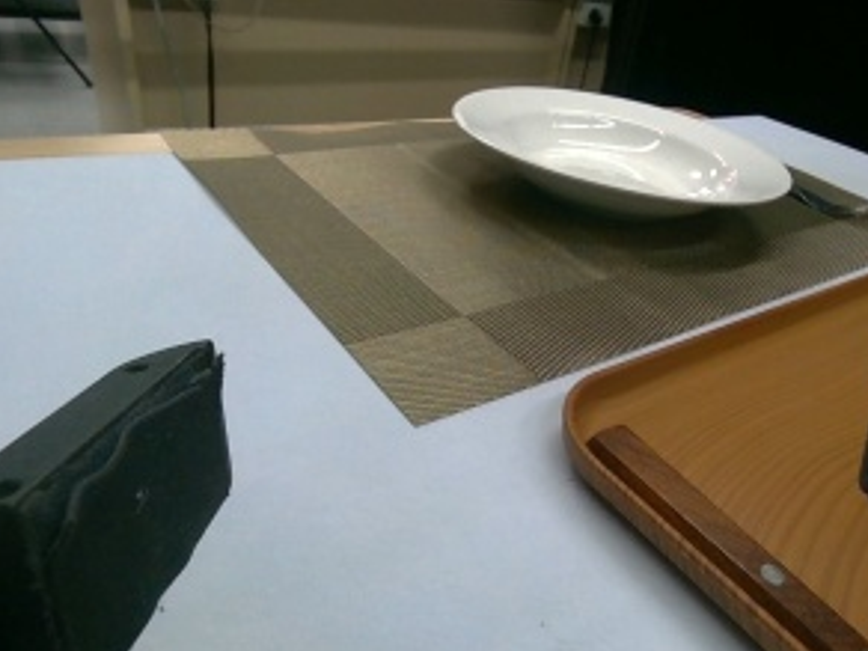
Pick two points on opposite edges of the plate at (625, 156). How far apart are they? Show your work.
Actual size ≈ 19.7 cm
Edge pixels: (459, 124), (785, 189)
Size in pixels = √((785 - 459)² + (189 - 124)²) = 332 px
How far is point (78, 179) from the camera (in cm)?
32.6
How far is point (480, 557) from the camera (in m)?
0.173
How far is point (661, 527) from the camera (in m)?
0.171
